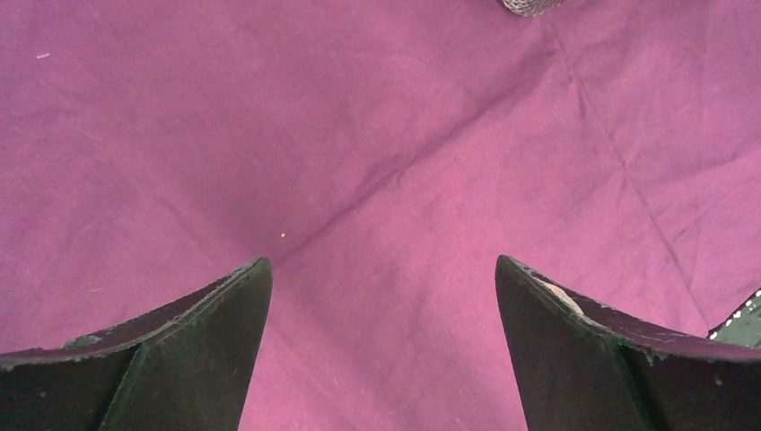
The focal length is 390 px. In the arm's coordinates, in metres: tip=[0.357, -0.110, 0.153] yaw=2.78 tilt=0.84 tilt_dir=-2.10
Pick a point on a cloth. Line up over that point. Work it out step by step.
Cloth: at (384, 141)
Spot straight below the gripper: (349, 231)
Offset right in the image: about 0.025 m
Offset up in the image: about 0.066 m
Image right, in the arm's axes = (cos(yaw), sin(yaw)) = (cos(2.78), sin(2.78)) = (-0.935, 0.354)
Image up, in the arm's axes = (-sin(yaw), cos(yaw)) = (-0.354, -0.935)
Move = offset right * image right + offset up * image up = 0.025 * (-0.935, 0.354) + 0.066 * (-0.354, -0.935) = (-0.047, -0.053) m
Goal = tip + move = (0.357, -0.110) + (-0.047, -0.053) = (0.310, -0.163) m
Distance to move = sqrt((-0.047)^2 + (-0.053)^2) = 0.071 m
Lined up before the move (within 0.02 m)? 0.071 >= 0.02, so no
